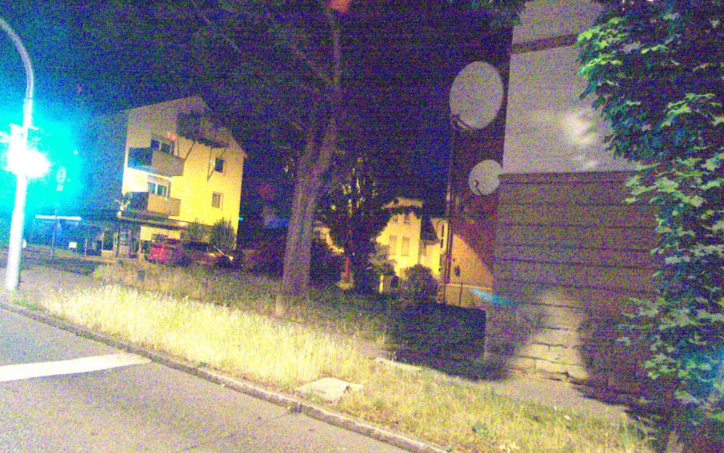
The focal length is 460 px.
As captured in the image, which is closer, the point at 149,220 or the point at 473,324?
the point at 473,324

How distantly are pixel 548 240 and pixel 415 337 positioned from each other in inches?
117

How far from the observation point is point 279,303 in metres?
9.81

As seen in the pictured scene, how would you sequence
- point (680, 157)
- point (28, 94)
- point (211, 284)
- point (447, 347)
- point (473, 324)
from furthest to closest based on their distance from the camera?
point (473, 324), point (211, 284), point (28, 94), point (447, 347), point (680, 157)

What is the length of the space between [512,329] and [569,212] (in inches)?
73.3

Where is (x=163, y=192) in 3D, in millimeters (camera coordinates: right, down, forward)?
(-13849, -2259, 31628)

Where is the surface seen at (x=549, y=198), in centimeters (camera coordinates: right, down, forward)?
(279, -40, 723)

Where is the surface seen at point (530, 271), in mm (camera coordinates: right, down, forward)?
(2535, 673, 7223)

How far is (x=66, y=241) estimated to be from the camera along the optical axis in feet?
101

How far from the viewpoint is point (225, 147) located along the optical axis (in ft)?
112

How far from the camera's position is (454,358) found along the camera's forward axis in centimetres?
774

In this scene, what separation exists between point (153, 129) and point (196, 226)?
6737 mm

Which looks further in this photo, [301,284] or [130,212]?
[130,212]

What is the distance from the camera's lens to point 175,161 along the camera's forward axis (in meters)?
30.7

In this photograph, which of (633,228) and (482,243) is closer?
(633,228)

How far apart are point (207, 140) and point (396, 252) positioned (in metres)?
18.7

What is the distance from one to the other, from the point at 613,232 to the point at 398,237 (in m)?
35.4

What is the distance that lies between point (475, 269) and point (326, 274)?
6757mm

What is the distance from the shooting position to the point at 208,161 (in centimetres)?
3477

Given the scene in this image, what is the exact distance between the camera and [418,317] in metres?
12.3

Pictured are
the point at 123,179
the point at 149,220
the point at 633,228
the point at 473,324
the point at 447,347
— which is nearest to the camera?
the point at 633,228

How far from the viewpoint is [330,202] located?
77.0 feet

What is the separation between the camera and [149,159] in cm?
2875
